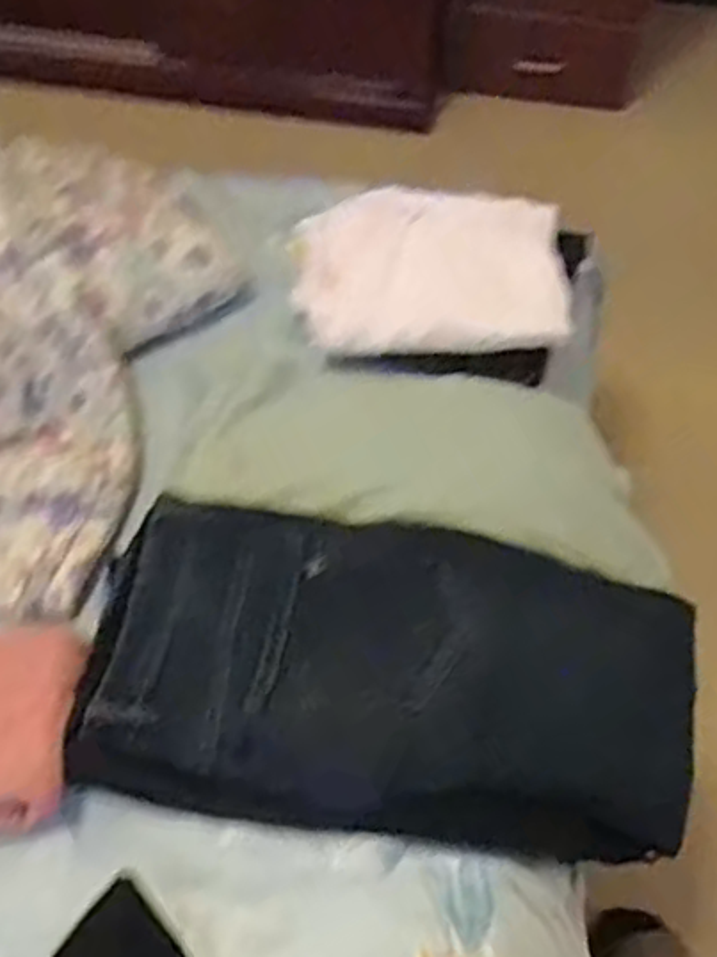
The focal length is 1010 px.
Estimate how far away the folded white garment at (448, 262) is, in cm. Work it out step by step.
Edge pixels: (290, 293), (570, 284)
True size: about 29.0 cm
Size in pixels = sqrt((570 - 290)^2 + (293 - 284)^2) = 280 px
Distance from the camera = focal length * true size / size in pixels = 1010 * 29.0 / 280 = 104.6 cm
